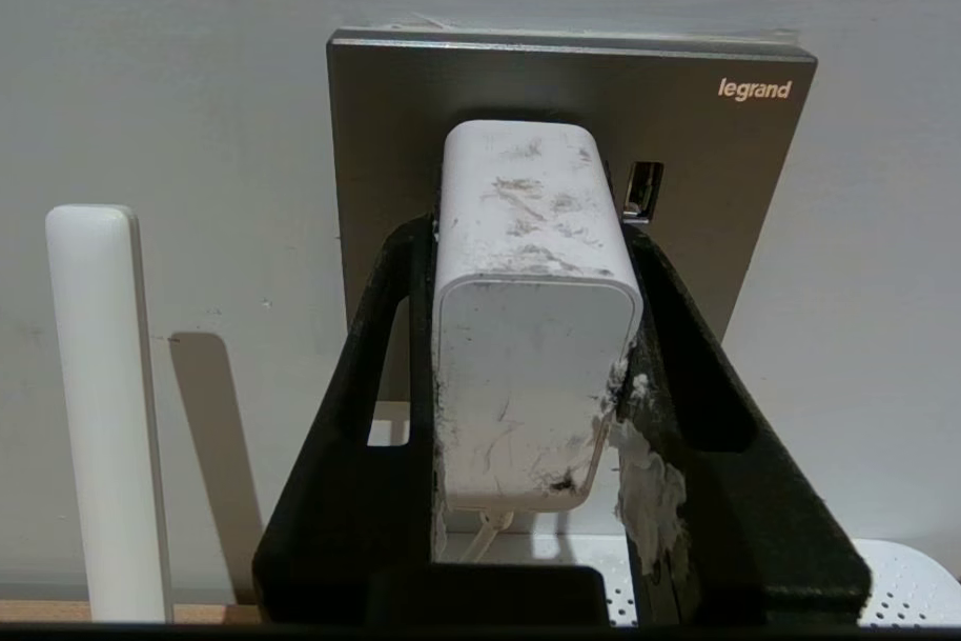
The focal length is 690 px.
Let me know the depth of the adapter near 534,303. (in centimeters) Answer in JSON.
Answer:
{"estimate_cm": 9.5}
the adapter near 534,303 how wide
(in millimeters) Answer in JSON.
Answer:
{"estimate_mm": 29}
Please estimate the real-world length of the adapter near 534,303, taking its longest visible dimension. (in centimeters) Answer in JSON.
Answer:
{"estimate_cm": 6.9}
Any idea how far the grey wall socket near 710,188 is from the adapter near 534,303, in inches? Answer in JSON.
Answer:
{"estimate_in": 2.4}
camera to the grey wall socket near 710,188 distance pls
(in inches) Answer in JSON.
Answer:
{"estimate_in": 5.4}
